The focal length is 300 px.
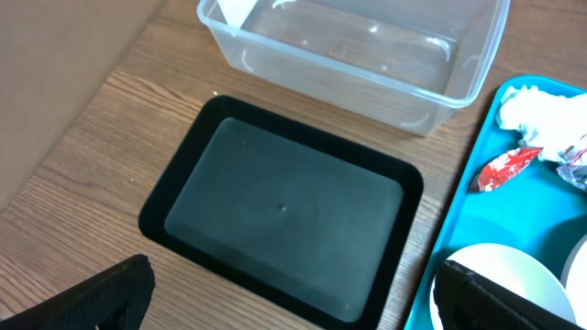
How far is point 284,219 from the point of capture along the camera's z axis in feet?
1.16

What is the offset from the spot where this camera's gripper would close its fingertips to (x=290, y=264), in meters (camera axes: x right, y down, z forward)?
(-0.004, 0.077, 0.241)

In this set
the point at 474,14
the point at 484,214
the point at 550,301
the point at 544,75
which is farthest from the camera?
the point at 544,75

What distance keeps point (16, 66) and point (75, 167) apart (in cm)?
13.4

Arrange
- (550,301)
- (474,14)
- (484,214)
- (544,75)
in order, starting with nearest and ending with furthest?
(550,301) < (484,214) < (474,14) < (544,75)

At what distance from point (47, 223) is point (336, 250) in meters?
0.37

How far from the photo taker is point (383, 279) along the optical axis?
1.005ft

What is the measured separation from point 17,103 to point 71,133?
71 mm

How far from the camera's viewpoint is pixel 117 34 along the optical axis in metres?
0.44

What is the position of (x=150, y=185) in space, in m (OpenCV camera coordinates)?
(-0.186, 0.025, 0.384)

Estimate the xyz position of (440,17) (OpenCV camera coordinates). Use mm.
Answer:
(195, -198, 395)

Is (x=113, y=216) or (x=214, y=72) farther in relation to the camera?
(x=214, y=72)

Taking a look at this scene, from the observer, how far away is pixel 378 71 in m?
0.41

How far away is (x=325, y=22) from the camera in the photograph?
446mm

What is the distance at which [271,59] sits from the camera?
0.35m

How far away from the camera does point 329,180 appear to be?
36.4 cm

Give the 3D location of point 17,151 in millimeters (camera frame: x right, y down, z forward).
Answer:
(-356, -19, 380)

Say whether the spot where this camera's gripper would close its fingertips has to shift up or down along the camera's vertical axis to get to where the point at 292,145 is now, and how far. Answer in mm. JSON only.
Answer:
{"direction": "up", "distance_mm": 61}

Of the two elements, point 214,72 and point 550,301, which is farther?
point 214,72

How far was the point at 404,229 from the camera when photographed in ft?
1.01

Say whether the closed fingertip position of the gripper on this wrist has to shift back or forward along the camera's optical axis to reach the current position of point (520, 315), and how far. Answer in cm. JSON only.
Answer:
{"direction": "back", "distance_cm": 3.4}

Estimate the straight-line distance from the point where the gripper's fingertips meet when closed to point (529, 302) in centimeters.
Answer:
6.1

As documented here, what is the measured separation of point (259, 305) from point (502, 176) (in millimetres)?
306

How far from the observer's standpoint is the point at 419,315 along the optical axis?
299 mm

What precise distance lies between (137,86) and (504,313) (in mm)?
490

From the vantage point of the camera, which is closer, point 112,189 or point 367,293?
point 367,293

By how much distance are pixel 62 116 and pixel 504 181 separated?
574 millimetres
